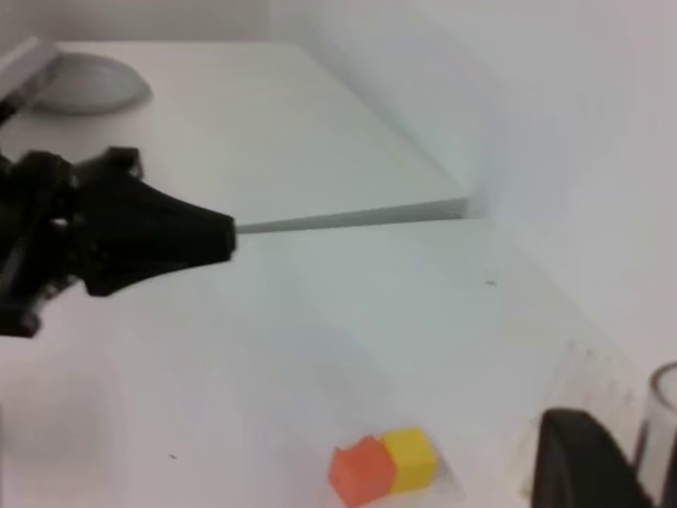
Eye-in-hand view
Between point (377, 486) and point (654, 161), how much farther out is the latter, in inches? 5.0
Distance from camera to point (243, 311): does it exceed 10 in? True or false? True.
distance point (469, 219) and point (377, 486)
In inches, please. 14.2
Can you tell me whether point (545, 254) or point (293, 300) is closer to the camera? point (293, 300)
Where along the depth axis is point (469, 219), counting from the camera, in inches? 27.3
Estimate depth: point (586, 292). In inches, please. 22.7
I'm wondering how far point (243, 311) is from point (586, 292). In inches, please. 10.5
